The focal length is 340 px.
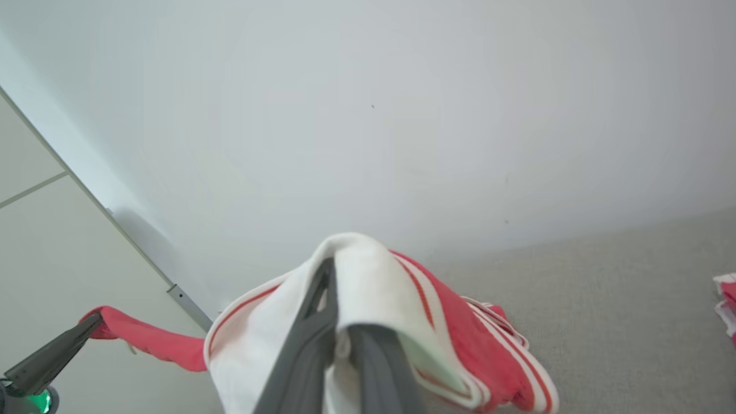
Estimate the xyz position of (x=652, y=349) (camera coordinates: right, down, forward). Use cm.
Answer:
(24.4, 12.1, 28.5)

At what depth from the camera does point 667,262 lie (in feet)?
1.189

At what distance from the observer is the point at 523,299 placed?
15.68 inches

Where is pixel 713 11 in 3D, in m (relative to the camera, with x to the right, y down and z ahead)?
(0.425, -0.242, 0.414)

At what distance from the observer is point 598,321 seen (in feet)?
1.083

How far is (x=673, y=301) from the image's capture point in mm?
316

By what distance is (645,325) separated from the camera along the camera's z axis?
0.306 m

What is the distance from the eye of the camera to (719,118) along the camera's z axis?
48.7 centimetres

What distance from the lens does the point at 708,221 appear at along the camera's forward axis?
0.391 meters

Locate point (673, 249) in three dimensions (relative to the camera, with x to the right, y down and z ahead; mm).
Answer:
(338, 47, 375)

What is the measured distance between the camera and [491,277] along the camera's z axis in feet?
1.513

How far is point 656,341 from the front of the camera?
0.948ft

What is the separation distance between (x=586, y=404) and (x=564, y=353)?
5.1cm

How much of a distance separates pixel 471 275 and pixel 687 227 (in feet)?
0.830

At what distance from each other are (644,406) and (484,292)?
0.663 ft
